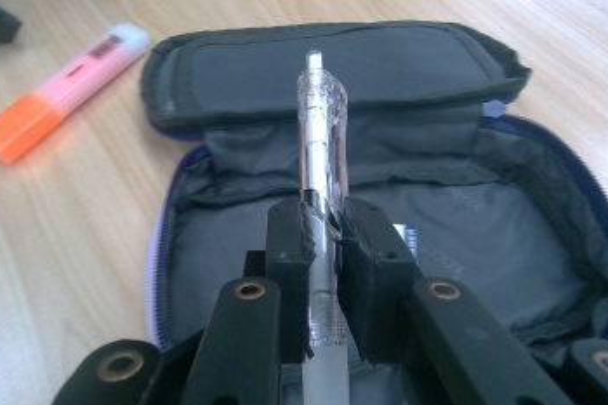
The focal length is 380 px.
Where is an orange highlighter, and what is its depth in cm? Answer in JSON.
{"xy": [61, 91], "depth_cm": 22.1}
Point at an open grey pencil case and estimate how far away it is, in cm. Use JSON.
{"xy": [409, 216], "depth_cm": 20.4}
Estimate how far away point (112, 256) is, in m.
0.194
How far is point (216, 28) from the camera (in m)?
0.273
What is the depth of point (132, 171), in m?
0.217
